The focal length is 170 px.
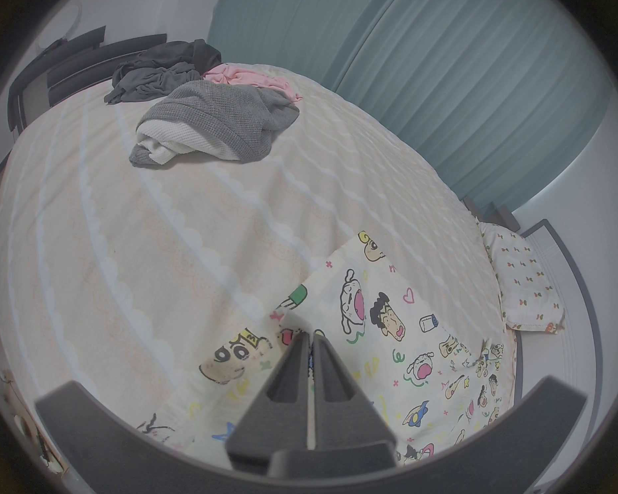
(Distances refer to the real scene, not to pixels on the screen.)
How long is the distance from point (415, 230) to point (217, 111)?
377 millimetres

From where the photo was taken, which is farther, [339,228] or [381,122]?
[381,122]

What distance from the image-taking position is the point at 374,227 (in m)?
0.25

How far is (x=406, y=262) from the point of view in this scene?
0.24m

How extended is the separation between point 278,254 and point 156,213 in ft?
0.43

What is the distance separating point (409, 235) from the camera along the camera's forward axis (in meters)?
0.29

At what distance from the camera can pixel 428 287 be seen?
240mm

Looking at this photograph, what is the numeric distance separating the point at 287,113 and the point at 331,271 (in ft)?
1.19

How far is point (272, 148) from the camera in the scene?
247mm

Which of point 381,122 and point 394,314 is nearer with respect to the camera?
point 394,314

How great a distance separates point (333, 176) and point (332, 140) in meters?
0.16

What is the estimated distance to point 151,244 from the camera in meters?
0.12

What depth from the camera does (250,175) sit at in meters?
0.20

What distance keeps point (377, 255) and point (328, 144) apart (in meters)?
0.27

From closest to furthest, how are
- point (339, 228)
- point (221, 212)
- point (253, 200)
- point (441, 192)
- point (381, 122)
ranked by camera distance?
point (221, 212) → point (253, 200) → point (339, 228) → point (441, 192) → point (381, 122)

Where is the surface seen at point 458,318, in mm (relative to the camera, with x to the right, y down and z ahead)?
(283, 136, 245)

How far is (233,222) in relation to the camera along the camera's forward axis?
16.0 cm

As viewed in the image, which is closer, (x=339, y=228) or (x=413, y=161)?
(x=339, y=228)

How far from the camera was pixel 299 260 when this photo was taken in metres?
0.17

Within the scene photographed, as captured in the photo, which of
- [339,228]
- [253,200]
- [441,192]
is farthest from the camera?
[441,192]

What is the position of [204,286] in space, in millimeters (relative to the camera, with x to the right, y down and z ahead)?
(-84, 31, 122)

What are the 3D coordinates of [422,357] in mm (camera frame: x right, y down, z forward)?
(144, 140, 170)

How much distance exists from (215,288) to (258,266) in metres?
0.04
